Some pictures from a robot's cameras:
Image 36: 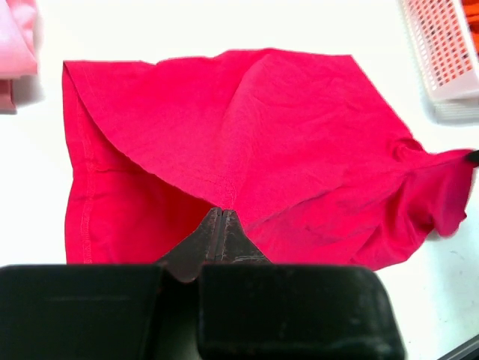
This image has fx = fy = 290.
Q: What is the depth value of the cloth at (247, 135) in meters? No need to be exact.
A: 0.37 meters
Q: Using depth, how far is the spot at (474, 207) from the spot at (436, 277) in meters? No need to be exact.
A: 0.19 meters
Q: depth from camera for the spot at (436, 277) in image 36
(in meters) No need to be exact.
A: 0.49 meters
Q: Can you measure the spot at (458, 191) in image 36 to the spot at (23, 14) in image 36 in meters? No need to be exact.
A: 0.59 meters
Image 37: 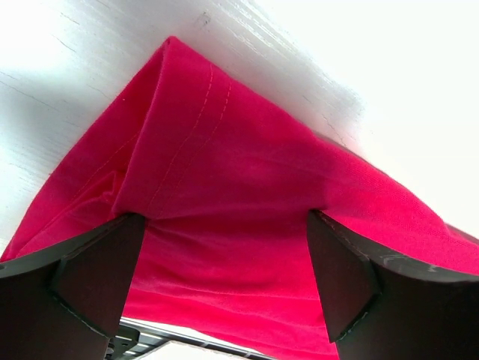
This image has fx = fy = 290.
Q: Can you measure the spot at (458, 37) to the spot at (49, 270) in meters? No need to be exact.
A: 0.14 meters
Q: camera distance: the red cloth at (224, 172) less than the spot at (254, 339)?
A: Yes
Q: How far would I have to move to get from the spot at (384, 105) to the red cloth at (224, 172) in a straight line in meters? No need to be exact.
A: 0.07 meters
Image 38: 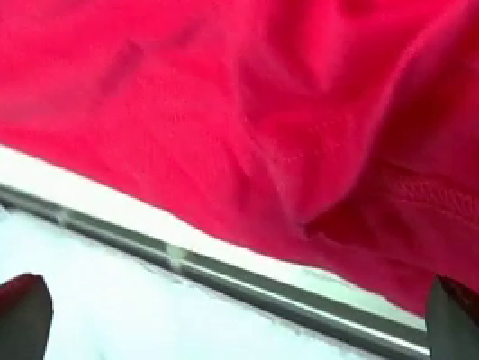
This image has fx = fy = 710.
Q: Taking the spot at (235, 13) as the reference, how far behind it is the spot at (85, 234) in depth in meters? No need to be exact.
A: 0.14 meters
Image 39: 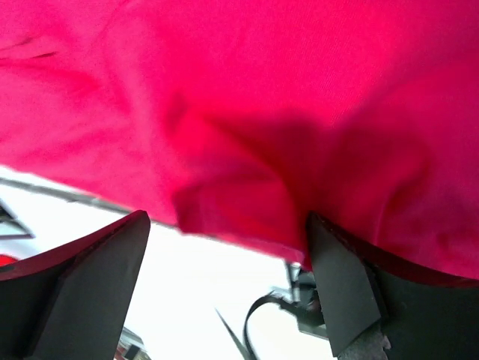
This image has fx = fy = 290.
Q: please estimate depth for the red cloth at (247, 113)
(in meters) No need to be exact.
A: 0.13 meters
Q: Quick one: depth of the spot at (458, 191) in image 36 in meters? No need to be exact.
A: 0.44 meters
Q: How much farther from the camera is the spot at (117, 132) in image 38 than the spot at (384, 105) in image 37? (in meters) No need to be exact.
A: 0.13 meters
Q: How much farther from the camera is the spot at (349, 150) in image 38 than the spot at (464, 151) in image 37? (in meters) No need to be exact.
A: 0.04 meters
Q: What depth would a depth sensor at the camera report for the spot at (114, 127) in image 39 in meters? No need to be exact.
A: 0.17 meters
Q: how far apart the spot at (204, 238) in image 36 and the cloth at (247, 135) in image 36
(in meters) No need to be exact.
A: 0.28 meters
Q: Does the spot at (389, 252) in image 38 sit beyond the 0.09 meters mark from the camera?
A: Yes
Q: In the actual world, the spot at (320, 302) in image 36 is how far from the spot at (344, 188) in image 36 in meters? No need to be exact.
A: 0.40 meters
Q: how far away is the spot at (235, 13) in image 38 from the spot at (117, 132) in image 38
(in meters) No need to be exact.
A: 0.08 meters
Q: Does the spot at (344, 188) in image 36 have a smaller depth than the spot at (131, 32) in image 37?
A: No
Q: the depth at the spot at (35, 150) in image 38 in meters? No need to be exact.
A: 0.28 meters
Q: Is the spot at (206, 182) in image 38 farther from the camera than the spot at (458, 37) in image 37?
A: Yes
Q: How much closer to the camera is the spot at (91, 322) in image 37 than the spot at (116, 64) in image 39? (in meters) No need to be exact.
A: 0.04 meters
